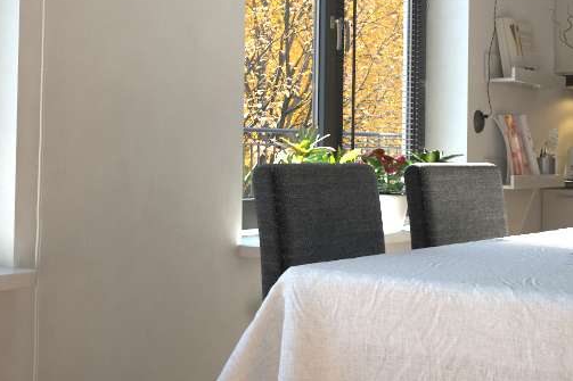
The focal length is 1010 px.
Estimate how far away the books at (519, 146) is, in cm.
464.3
